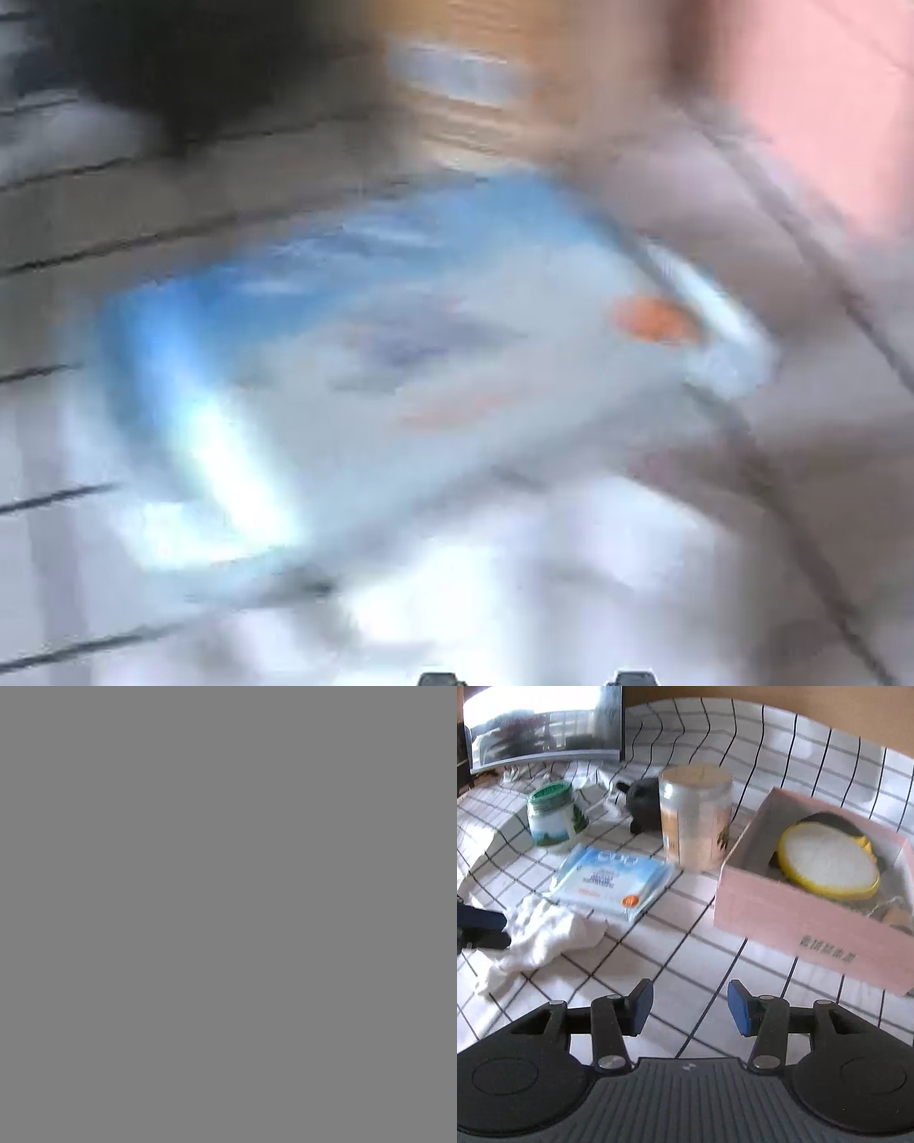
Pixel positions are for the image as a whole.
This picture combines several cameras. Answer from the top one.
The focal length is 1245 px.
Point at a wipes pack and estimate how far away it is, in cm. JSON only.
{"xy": [397, 355], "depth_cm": 25.5}
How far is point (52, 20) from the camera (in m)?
0.298
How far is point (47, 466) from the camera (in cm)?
24.8
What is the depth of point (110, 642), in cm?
22.1
